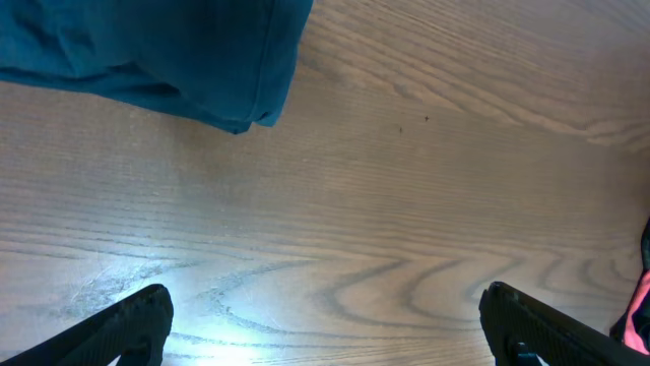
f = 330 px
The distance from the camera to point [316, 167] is 33.0 cm.
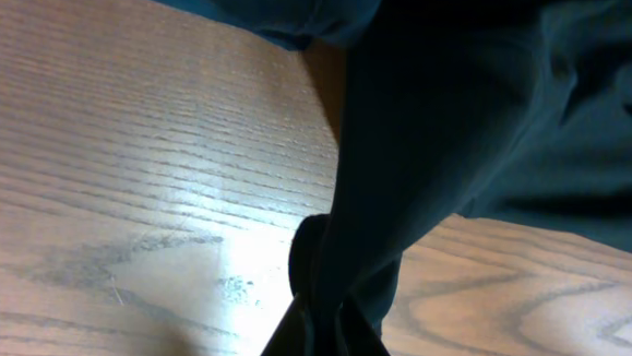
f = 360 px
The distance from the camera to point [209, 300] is 23.1 cm.
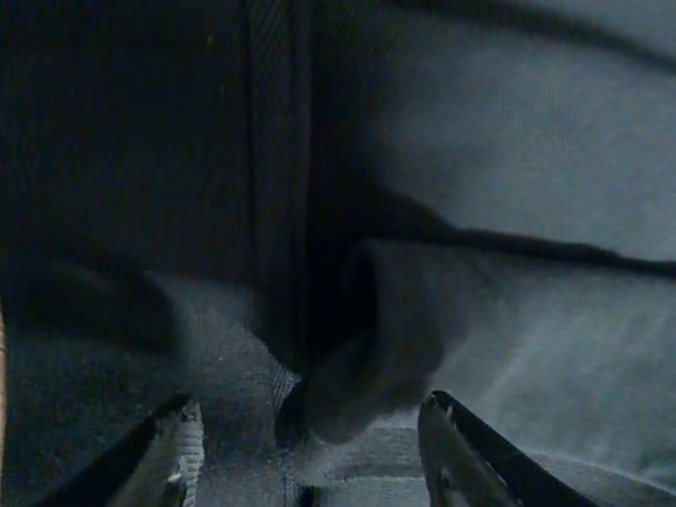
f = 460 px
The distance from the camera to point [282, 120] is 9.7 cm.
